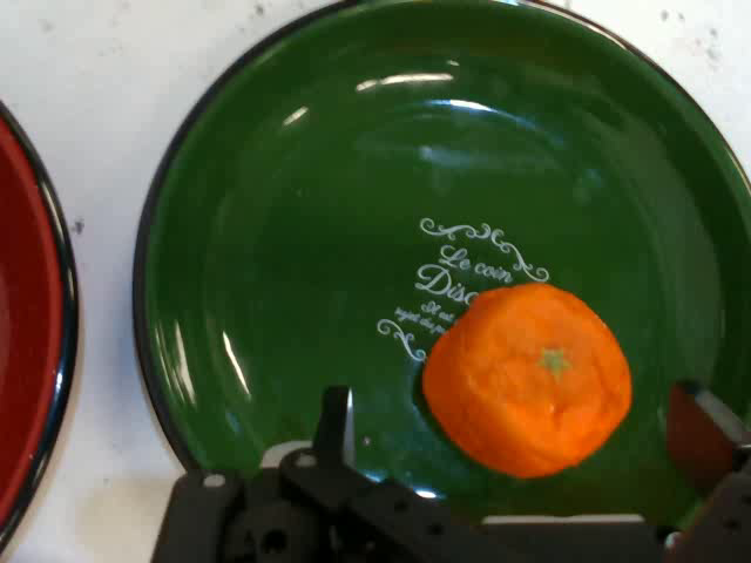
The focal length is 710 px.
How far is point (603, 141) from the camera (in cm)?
28.3
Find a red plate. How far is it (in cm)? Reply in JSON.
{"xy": [22, 352], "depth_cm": 23.3}
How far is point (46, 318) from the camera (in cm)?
22.4
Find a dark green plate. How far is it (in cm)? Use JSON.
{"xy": [293, 235], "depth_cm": 26.6}
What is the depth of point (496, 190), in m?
0.281
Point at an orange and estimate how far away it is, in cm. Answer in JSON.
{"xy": [527, 379], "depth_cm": 21.5}
